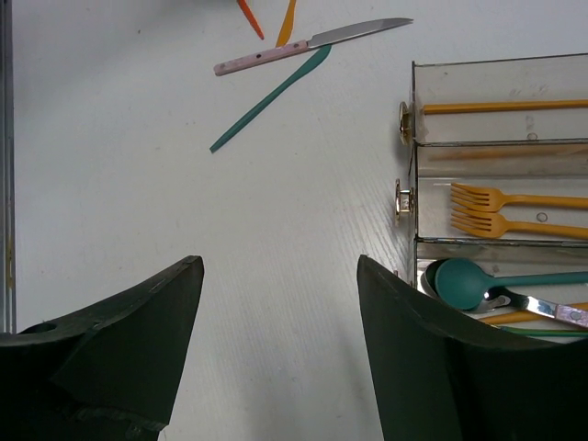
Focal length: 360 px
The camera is 33 centimeters above the tabletop.
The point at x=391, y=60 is 0 centimeters above the tabletop.
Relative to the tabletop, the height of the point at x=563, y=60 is 5 centimeters.
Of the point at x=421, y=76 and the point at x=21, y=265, the point at x=21, y=265 is lower.
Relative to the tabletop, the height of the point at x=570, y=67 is 4 centimeters.
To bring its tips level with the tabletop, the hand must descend 19 centimeters.
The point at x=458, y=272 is 2 centimeters above the tabletop.
